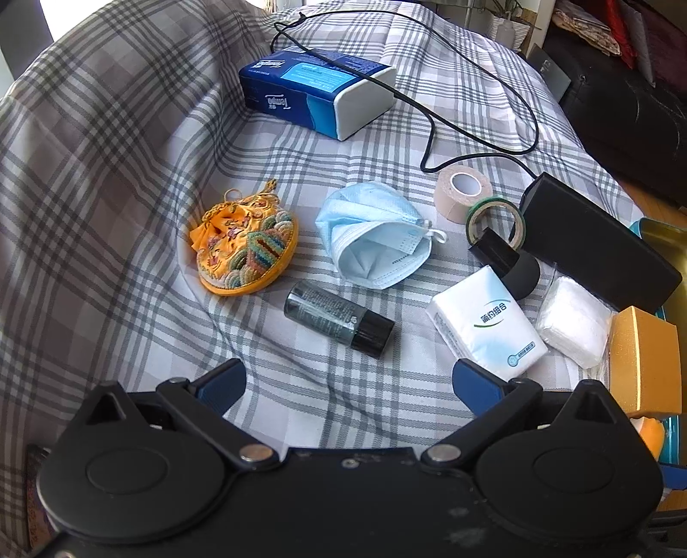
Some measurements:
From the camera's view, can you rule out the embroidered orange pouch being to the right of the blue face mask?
Yes.
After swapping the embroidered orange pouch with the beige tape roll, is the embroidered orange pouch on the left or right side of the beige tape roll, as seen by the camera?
Right.
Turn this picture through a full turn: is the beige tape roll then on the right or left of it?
Right.
